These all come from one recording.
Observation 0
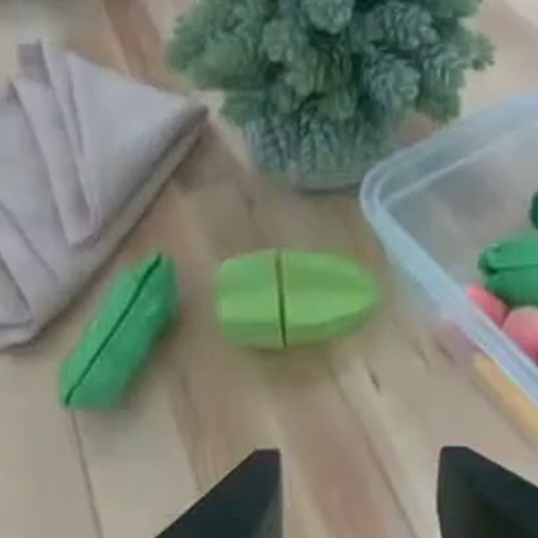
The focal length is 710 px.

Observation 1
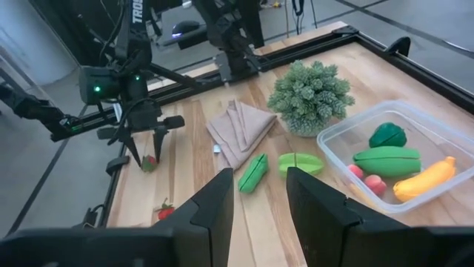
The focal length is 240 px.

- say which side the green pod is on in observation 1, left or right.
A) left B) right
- B) right
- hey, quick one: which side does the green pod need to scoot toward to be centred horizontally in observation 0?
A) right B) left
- A) right
